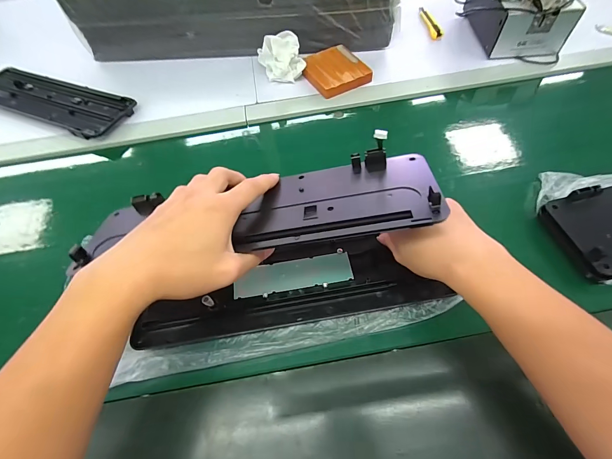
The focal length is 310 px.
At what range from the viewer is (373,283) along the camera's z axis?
36.4 cm

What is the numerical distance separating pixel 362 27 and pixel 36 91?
627mm

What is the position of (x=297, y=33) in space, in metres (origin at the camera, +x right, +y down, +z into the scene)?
(-0.016, -0.367, 0.590)

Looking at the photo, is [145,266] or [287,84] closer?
[145,266]

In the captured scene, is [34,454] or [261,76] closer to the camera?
[34,454]

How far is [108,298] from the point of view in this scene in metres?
0.207

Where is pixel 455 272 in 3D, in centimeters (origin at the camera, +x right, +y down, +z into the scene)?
(12.3, 3.5, 25.9)

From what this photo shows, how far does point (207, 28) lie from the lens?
609mm

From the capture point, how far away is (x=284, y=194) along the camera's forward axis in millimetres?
323

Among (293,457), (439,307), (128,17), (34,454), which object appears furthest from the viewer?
(128,17)

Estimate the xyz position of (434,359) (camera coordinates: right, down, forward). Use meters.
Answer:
(0.131, 0.132, 0.319)

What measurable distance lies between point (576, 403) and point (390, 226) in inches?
6.79

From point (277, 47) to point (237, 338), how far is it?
47.0 centimetres

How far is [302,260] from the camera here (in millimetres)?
383

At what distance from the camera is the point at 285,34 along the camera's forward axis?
1.912ft

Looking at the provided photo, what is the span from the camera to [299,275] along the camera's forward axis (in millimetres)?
375

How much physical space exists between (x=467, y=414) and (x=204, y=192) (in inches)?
12.28

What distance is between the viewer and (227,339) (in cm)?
34.9

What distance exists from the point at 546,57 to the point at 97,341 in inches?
31.22

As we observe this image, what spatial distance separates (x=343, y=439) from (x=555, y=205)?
363 millimetres

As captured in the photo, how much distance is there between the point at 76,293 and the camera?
0.214 metres

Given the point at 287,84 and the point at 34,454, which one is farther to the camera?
the point at 287,84

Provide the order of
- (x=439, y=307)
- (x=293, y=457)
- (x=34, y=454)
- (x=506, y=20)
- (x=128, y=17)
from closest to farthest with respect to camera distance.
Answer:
1. (x=34, y=454)
2. (x=293, y=457)
3. (x=439, y=307)
4. (x=506, y=20)
5. (x=128, y=17)
